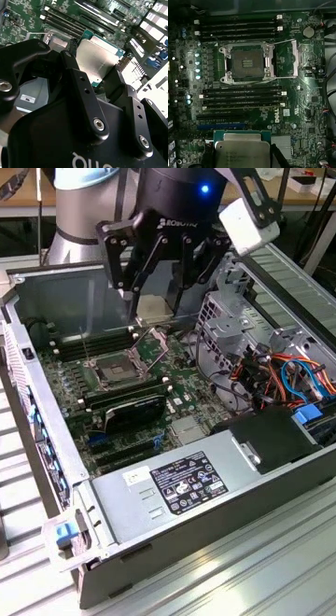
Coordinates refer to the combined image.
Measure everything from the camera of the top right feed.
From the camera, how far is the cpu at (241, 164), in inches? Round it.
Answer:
6 in
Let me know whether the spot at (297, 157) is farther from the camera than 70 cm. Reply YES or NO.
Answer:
NO
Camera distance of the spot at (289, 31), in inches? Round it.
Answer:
14 in
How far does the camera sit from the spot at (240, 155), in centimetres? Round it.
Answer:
14 cm
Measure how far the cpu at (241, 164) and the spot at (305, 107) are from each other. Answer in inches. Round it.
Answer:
10 in
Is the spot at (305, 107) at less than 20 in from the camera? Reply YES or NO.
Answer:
YES
